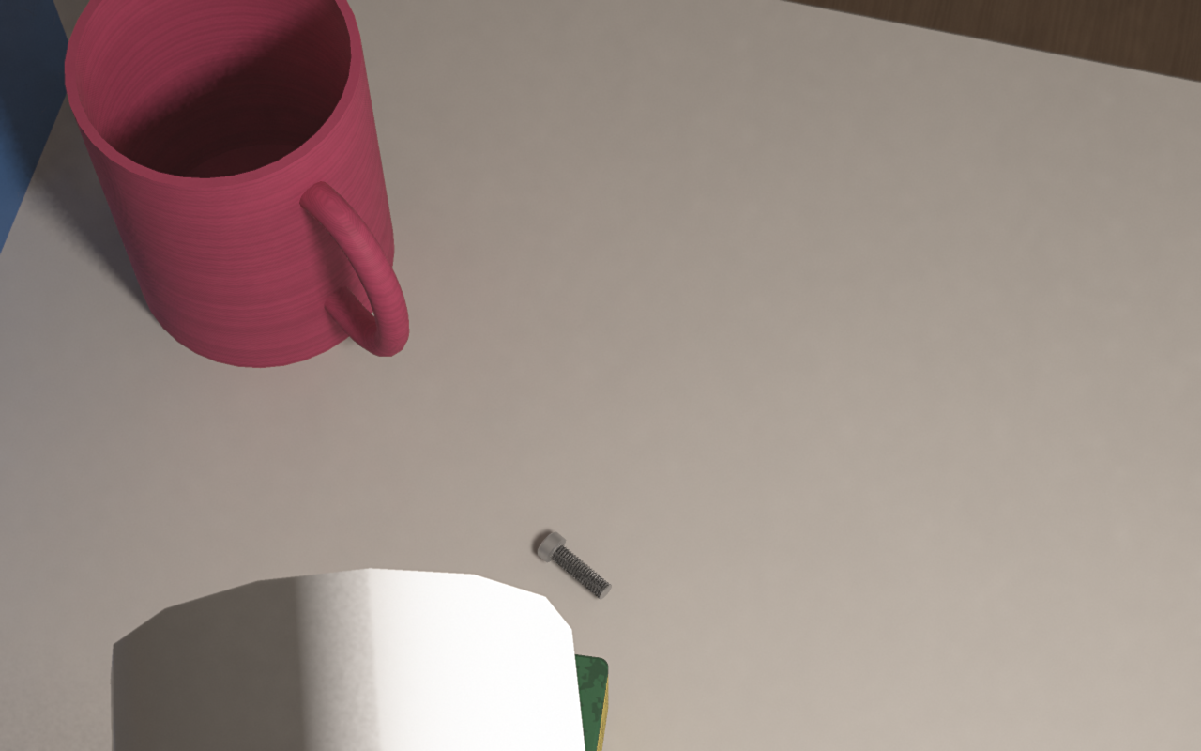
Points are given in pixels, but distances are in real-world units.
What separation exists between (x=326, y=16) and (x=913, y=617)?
0.833 ft

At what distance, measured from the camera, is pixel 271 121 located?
769 mm

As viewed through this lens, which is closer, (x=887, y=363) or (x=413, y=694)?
(x=413, y=694)

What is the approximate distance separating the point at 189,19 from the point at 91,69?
0.04 metres

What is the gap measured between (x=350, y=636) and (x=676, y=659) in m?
0.41

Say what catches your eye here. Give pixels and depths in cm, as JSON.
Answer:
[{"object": "mug", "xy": [230, 116], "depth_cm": 76.3}]

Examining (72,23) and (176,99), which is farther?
(72,23)

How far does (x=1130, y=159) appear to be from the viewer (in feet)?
2.57

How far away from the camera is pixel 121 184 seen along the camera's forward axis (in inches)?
26.07

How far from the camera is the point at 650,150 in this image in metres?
0.79

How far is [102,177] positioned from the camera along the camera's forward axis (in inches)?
26.59

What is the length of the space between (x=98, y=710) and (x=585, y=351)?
0.621ft

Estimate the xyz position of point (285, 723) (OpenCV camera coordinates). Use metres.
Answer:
(-0.041, 0.046, 0.305)

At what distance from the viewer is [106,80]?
69.7 centimetres

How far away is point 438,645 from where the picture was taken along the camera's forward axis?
31.3 cm

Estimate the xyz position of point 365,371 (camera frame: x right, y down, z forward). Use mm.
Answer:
(-76, -1, 750)

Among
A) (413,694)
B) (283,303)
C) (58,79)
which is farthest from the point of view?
(58,79)

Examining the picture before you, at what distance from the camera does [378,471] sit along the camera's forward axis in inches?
28.91
